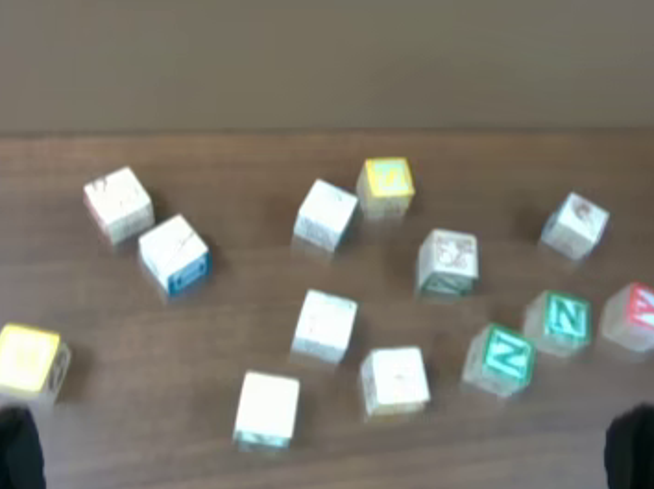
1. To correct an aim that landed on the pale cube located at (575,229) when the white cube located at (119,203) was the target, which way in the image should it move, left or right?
left
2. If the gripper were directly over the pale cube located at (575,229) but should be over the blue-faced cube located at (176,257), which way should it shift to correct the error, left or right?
left
